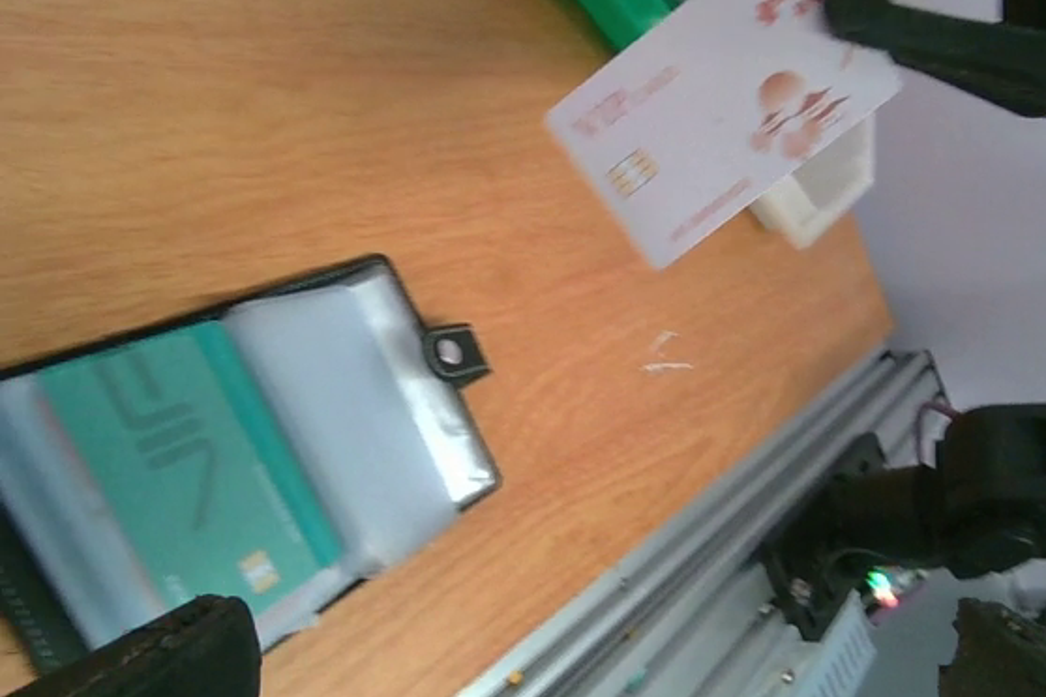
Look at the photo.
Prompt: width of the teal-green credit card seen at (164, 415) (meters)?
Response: 0.051 m

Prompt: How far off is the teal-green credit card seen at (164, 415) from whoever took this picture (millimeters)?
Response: 207 mm

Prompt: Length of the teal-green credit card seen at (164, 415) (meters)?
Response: 0.084 m

